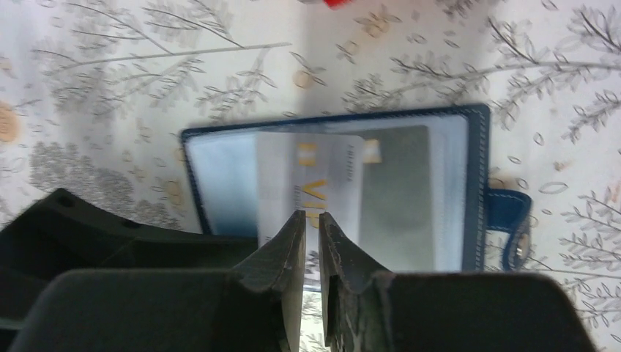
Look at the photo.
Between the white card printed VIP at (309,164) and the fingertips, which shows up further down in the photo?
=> the fingertips
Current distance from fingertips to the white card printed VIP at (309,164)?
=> ~28 millimetres
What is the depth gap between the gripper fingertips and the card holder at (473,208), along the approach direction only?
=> ~7 millimetres
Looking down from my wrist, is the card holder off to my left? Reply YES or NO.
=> NO
